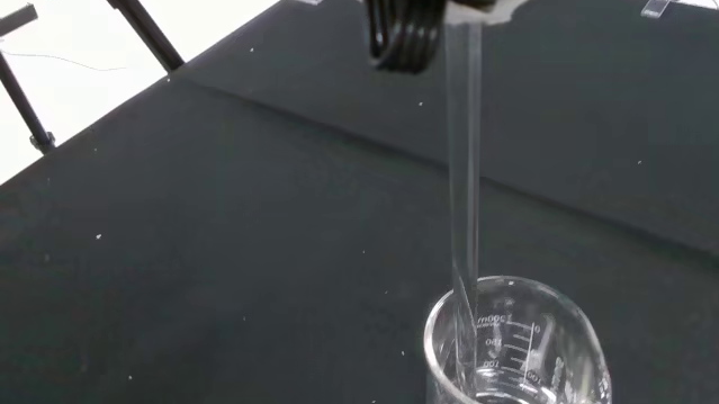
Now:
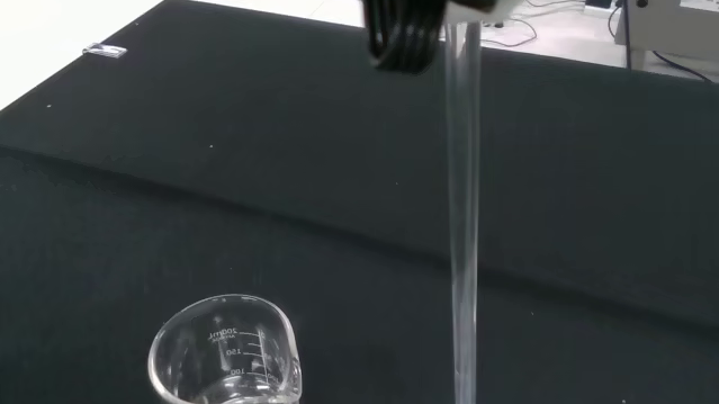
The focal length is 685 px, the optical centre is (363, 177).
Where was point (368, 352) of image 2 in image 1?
[625, 359]
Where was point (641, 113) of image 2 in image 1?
out of view
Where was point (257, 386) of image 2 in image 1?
[511, 384]
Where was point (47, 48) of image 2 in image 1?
out of view
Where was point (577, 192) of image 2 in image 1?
out of view
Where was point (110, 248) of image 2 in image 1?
[322, 203]
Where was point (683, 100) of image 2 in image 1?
out of view
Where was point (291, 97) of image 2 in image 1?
[504, 56]
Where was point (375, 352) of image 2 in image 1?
[633, 360]
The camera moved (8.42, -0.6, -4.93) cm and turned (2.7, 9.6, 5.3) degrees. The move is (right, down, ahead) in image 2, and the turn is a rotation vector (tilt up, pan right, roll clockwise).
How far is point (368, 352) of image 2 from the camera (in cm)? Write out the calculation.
In image 1: (625, 359)
Lens distortion: small
Without the rotation = (625, 359) rotated by (-2.7, -9.6, -5.3) degrees = (519, 365)
Shift in x = 519 - 368 = 151 px
Pixels from centre = 519 - 363 = 156 px
Depth = (focal length × move right - pixels from centre × move ahead) / shift = (685 × 8.42 - 156 × (-4.93)) / 151 = (5767.7 - (-769.08)) / 151 = 6536.78 / 151 = 43.3 cm
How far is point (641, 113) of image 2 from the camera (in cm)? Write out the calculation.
In image 1: out of view, so can't triangulate
Depth ≈ 65.9 cm
